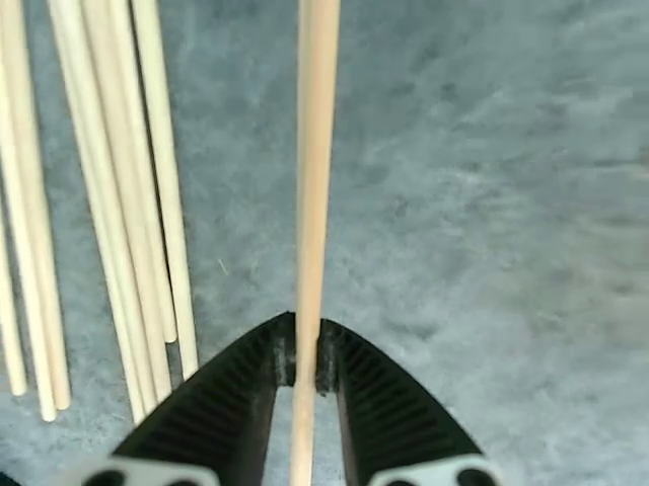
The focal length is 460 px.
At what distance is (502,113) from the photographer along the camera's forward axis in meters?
0.130

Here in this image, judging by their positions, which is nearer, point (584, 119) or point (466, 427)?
point (584, 119)

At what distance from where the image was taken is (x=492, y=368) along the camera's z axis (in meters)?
0.173

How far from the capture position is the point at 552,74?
125 mm

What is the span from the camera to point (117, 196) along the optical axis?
0.144 metres

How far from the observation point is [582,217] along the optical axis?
5.68 inches

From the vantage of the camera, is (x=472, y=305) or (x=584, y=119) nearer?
(x=584, y=119)

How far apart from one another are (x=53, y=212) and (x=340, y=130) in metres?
0.098

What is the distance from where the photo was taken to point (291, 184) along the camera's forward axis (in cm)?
14.2

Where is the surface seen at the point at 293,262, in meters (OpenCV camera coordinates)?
(-0.015, 0.007, 0.155)

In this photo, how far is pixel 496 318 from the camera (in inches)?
6.40

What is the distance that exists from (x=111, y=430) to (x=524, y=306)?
6.83 inches

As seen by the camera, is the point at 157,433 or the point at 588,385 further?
the point at 588,385

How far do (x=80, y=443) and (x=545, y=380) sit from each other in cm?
19.4

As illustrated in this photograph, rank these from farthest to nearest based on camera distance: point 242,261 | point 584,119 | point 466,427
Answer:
point 466,427 > point 242,261 > point 584,119

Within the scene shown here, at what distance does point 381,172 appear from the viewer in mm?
139

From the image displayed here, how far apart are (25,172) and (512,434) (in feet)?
0.658

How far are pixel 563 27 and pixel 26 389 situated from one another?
227 mm

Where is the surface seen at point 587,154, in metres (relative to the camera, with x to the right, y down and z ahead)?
(0.074, -0.026, 0.135)

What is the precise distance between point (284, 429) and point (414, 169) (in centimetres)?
11.9

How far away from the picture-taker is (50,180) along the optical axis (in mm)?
145

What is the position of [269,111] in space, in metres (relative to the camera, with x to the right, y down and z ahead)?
(-0.019, -0.038, 0.132)

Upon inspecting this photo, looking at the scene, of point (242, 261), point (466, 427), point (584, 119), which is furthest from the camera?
point (466, 427)
